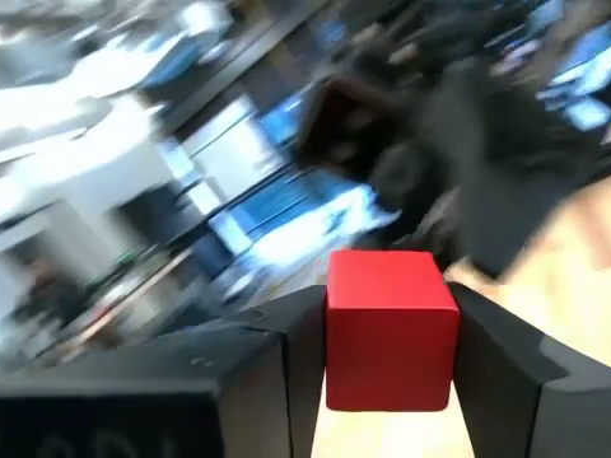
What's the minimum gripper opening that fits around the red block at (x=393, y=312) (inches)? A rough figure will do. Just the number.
1
